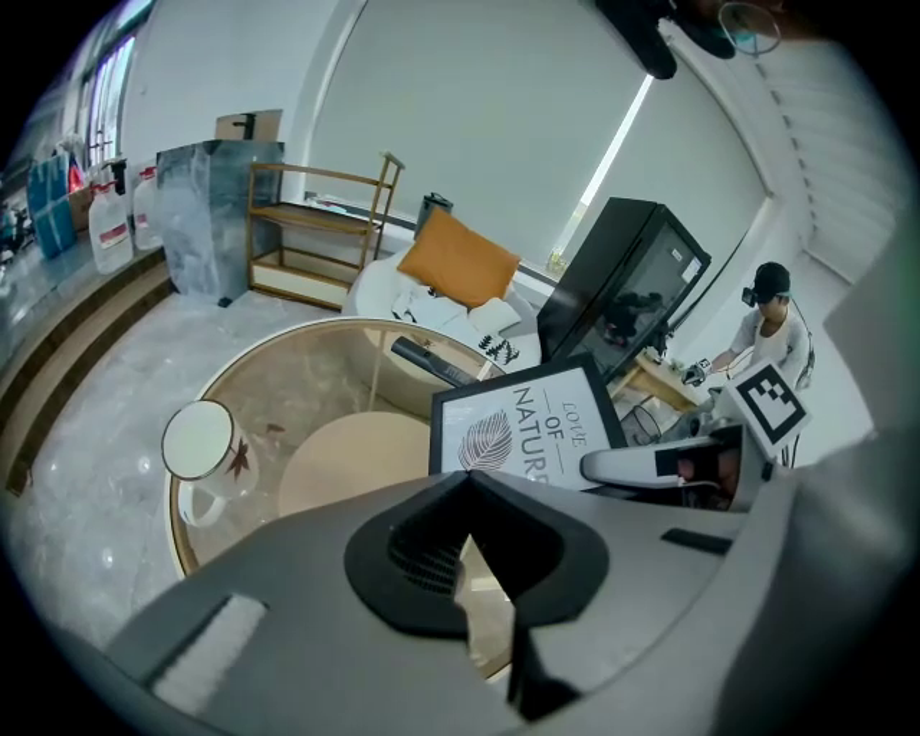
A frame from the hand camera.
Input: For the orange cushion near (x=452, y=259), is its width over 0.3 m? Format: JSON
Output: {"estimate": true}
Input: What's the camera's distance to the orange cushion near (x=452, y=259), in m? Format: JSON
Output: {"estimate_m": 0.997}
